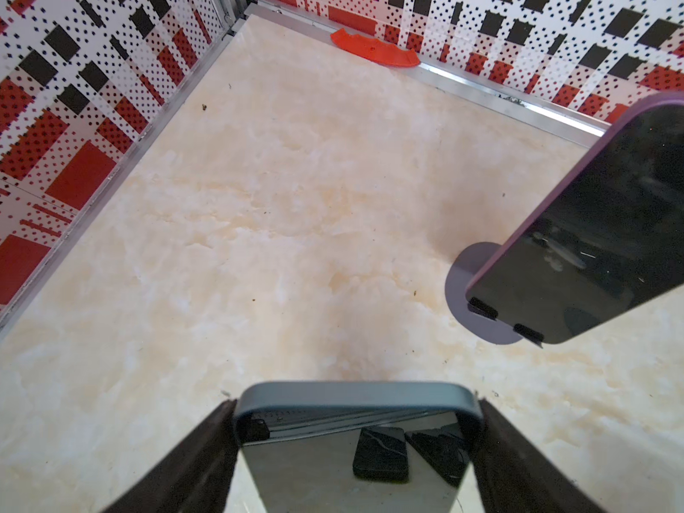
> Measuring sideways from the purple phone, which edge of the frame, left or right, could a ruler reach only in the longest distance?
left
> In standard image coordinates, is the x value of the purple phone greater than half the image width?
yes
